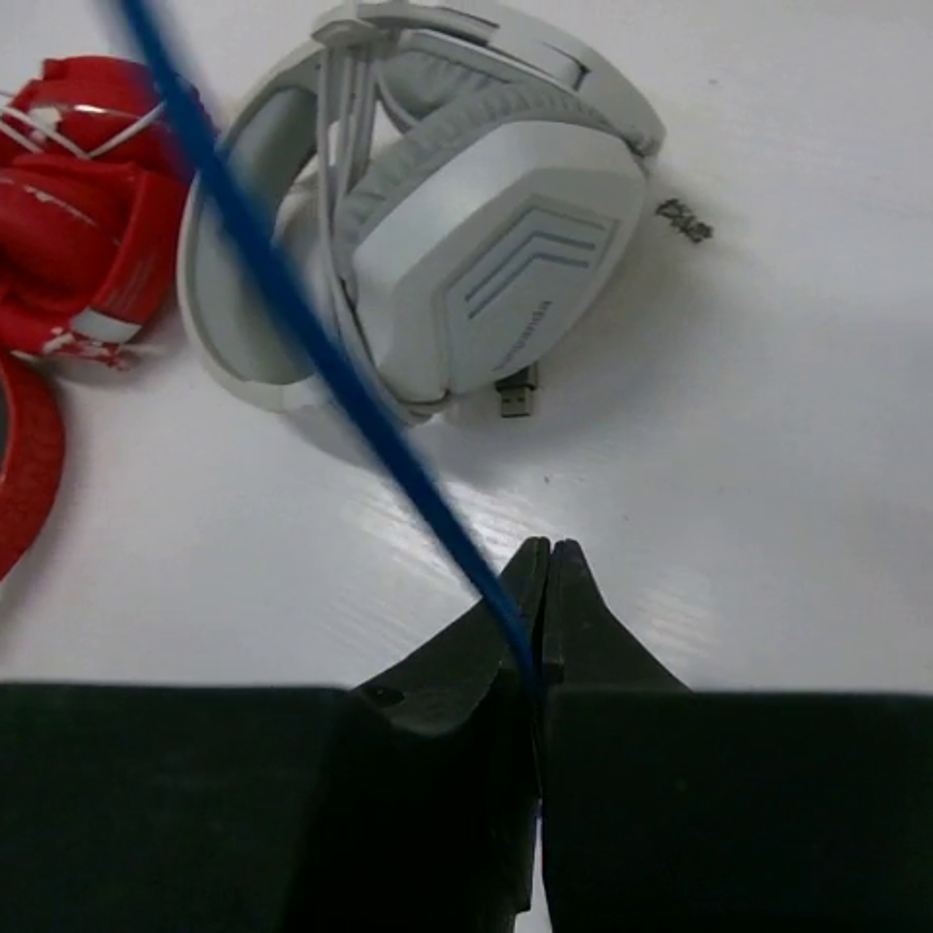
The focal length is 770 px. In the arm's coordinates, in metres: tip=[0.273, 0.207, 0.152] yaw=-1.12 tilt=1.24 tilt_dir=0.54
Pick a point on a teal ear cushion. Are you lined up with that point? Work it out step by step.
Teal ear cushion: pixel (457, 125)
Spot straight below the gripper: (660, 646)
Offset right in the image ≈ -0.040 m
Offset up in the image ≈ 0.140 m
Image right, in the arm's axes = (cos(yaw), sin(yaw)) = (cos(-1.12), sin(-1.12)) = (0.436, -0.900)
Image up, in the arm's axes = (-sin(yaw), cos(yaw)) = (0.900, 0.436)
Move = offset right × image right + offset up × image up = -0.040 × (0.436, -0.900) + 0.140 × (0.900, 0.436) = (0.109, 0.097) m
New position = tip + move = (0.273, 0.207) + (0.109, 0.097) = (0.382, 0.304) m
Length of the move = √(0.109² + 0.097²) = 0.146 m
Lined up (within 0.02 m)? 0.146 ≥ 0.02, so no
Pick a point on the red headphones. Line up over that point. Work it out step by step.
Red headphones: pixel (61, 238)
Spot straight below the gripper: (660, 646)
Offset right in the image ≈ -0.239 m
Offset up in the image ≈ 0.165 m
Image right, in the arm's axes = (cos(yaw), sin(yaw)) = (cos(-1.12), sin(-1.12)) = (0.436, -0.900)
Image up, in the arm's axes = (-sin(yaw), cos(yaw)) = (0.900, 0.436)
Move = offset right × image right + offset up × image up = -0.239 × (0.436, -0.900) + 0.165 × (0.900, 0.436) = (0.044, 0.287) m
New position = tip + move = (0.273, 0.207) + (0.044, 0.287) = (0.317, 0.494) m
Length of the move = √(0.044² + 0.287²) = 0.290 m
Lined up already (within 0.02 m)? 0.290 ≥ 0.02, so no
